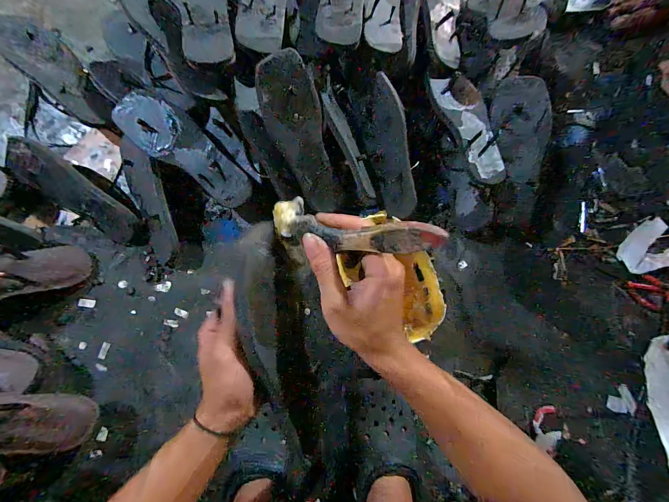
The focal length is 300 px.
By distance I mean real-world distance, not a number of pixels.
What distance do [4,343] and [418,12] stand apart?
800 millimetres

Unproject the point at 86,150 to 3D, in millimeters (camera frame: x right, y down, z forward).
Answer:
(-434, -176, 523)

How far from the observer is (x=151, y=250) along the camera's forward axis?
49.5 cm

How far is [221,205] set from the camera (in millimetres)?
492

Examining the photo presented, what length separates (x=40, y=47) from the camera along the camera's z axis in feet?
1.740

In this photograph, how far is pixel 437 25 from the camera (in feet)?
1.616

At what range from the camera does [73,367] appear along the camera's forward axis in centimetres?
45.1

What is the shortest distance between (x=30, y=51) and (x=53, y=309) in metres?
0.455

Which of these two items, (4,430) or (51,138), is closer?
(4,430)

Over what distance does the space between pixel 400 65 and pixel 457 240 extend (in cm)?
30.6

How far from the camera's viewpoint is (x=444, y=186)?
52.6 centimetres

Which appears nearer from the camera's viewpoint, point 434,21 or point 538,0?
point 434,21

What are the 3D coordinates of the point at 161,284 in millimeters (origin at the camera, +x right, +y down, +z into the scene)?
(-288, 55, 497)

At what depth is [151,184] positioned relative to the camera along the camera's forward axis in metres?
0.473

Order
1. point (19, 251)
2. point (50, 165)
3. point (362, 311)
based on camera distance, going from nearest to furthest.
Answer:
point (362, 311) → point (19, 251) → point (50, 165)

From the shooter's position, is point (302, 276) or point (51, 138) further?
point (51, 138)

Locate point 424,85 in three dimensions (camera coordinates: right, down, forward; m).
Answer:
(0.146, -0.270, 0.487)

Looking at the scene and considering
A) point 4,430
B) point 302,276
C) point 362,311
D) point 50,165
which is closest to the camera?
point 362,311

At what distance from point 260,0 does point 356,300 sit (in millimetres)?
464

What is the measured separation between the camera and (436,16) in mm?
503

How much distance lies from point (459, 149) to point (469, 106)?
71 mm

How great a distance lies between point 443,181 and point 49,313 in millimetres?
675

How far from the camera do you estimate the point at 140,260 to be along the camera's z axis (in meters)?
0.506
